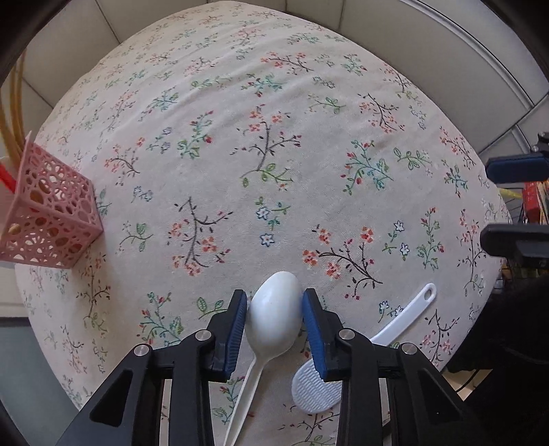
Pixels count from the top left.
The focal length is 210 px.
Question: nearer the camera? the surface at (246, 69) or the surface at (330, 359)
Answer: Between the surface at (246, 69) and the surface at (330, 359), the lens is nearest to the surface at (330, 359).

Question: What's the length of the vector from the surface at (246, 69) to the surface at (330, 359)?
Answer: distance from the surface at (246, 69) to the surface at (330, 359) is roughly 25.7 centimeters

Question: please estimate depth for the surface at (323, 402)
Answer: Looking through the camera, the surface at (323, 402) is about 11.8 centimeters away.

Question: What's the range from the camera to the surface at (191, 224)?
Answer: Along the camera's viewing axis, the surface at (191, 224) is 14.2 centimeters out.

Question: how far is it the surface at (323, 402) to the surface at (366, 173)
Answer: Measured point to point, the surface at (323, 402) and the surface at (366, 173) are 17.7 centimeters apart.

Question: is the camera less than 30 centimeters away from the surface at (429, 340)
Answer yes or no.
Answer: yes

Question: How far off is the surface at (429, 340) from the surface at (191, 224)?
Answer: The distance from the surface at (191, 224) to the surface at (429, 340) is 20.8 centimeters.

Question: Guess how far the surface at (366, 173) is from the lens.
Answer: Looking through the camera, the surface at (366, 173) is about 15.0 centimeters away.

